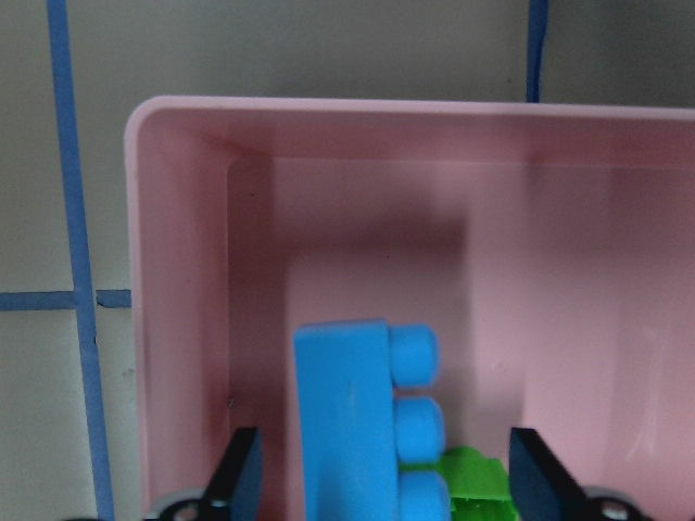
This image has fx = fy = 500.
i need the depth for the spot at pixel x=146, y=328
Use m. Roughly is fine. 0.18m, roughly.
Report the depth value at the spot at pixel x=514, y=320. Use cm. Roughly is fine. The camera is 29cm from the spot at pixel x=514, y=320.
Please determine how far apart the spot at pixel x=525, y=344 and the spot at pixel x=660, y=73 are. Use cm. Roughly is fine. 17cm
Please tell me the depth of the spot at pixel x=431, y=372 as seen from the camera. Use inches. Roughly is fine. It's about 8in away.
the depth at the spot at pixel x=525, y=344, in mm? 288mm from the camera.
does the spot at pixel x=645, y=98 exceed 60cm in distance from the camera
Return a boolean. false
